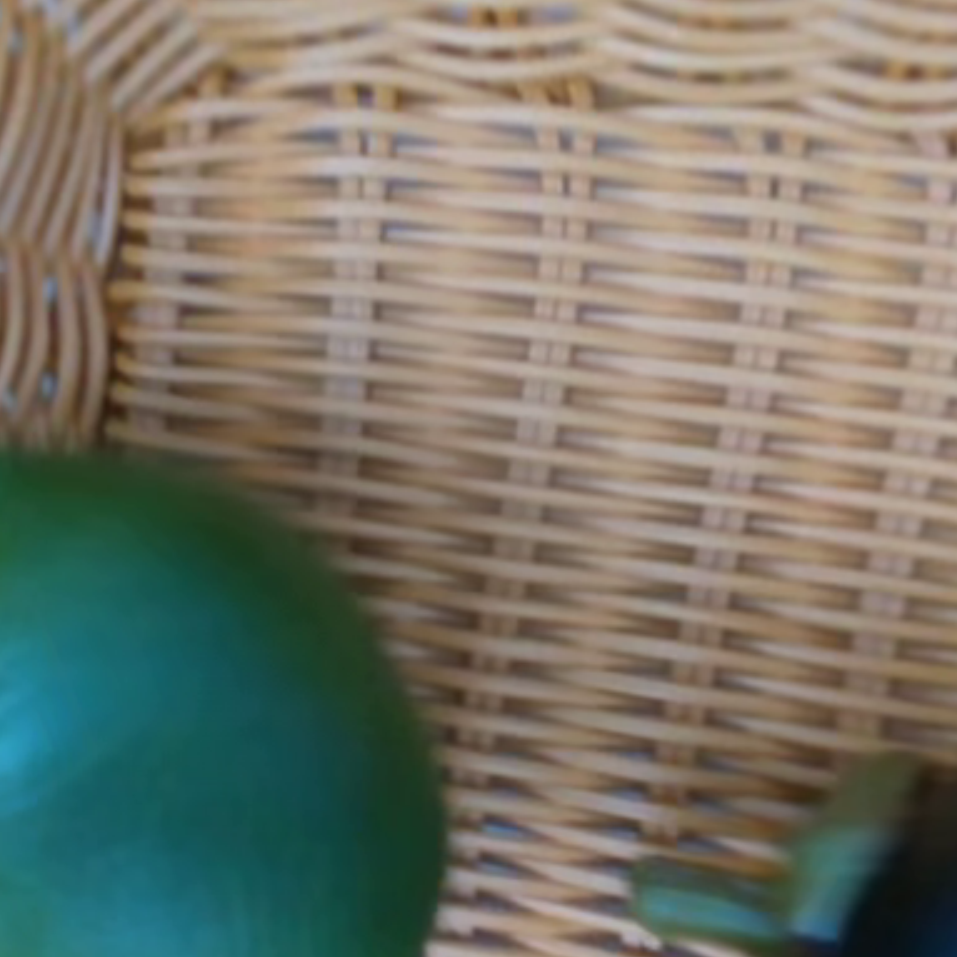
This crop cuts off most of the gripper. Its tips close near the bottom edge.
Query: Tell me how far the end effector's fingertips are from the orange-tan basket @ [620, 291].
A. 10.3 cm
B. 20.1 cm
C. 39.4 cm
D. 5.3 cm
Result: A
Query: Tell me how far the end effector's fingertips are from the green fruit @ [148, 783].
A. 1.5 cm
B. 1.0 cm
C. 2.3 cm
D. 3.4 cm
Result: D
